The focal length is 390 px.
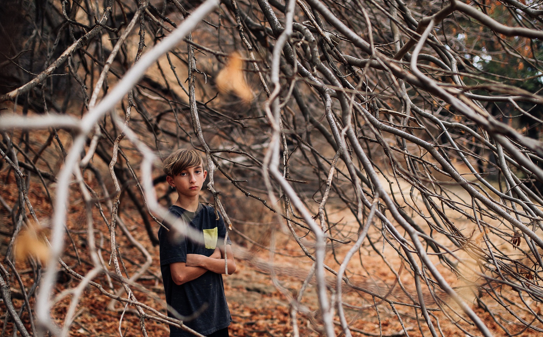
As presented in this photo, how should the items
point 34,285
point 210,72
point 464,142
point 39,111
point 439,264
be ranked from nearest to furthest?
point 439,264
point 34,285
point 39,111
point 464,142
point 210,72

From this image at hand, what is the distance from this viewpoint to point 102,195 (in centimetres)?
377

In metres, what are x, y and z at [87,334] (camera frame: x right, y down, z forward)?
(-1.45, 1.31, 3.08)

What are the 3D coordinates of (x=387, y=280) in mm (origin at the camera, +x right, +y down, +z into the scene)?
(1614, 1563, 5463)

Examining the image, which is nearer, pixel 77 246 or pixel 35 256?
pixel 35 256

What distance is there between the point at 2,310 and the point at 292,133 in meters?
2.77

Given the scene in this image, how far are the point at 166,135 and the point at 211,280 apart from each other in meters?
4.62

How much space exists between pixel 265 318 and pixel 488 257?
9.45ft

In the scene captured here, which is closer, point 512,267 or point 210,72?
point 512,267

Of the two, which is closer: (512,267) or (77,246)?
(512,267)

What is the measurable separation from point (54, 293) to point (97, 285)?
278 centimetres

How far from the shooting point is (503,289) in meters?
1.81

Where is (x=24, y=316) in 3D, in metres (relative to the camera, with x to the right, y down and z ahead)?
(-1.88, 1.13, 2.97)

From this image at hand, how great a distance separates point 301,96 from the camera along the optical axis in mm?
3164

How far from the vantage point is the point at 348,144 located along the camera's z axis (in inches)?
92.5

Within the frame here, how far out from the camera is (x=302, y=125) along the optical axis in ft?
14.8

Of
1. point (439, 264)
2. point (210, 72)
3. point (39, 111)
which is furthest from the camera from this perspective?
point (210, 72)

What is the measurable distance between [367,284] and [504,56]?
18.1ft

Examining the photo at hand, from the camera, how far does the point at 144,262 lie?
4.90 m

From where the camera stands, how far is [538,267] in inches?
144

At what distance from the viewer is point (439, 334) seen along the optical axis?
10.4 feet

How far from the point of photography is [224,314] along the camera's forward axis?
204 centimetres

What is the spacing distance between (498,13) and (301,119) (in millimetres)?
2809
